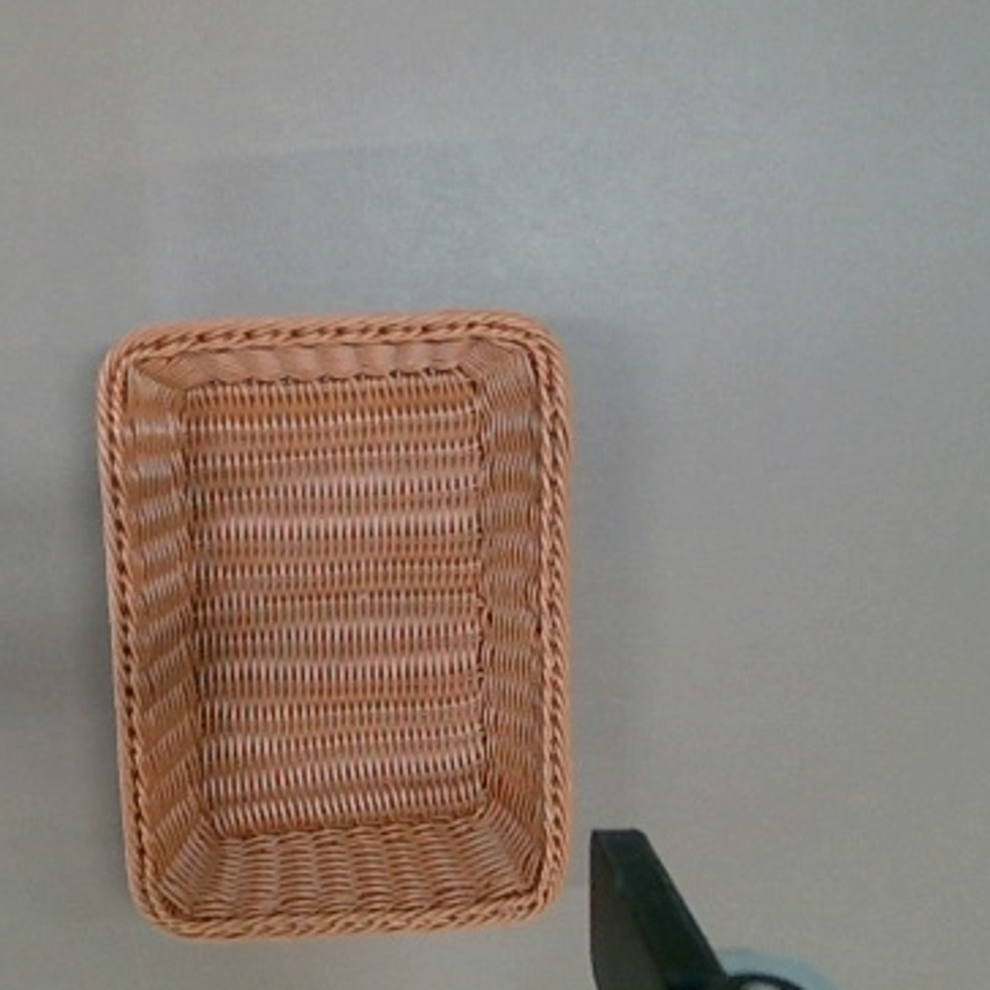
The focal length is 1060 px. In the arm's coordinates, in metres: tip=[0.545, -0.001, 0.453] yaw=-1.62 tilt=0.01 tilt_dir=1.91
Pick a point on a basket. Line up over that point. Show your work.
Basket: pixel (335, 493)
Spot straight below the gripper: (329, 482)
Gap right in the image ≈ 0.003 m
Gap up in the image ≈ -0.006 m
Image right, in the arm's axes = (cos(yaw), sin(yaw)) = (cos(-1.62), sin(-1.62)) = (-0.049, -0.999)
Image up, in the arm's axes = (-sin(yaw), cos(yaw)) = (0.999, -0.049)
Move = gap right × image right + gap up × image up = 0.003 × (-0.049, -0.999) + (-0.006) × (0.999, -0.049) = (-0.006, -0.003) m
Target = tip + move = (0.545, -0.001) + (-0.006, -0.003) = (0.539, -0.004) m
Distance to move = √((-0.006)² + (-0.003)²) = 0.007 m
Already lined up (within 0.02 m)? 0.007 < 0.02, so yes
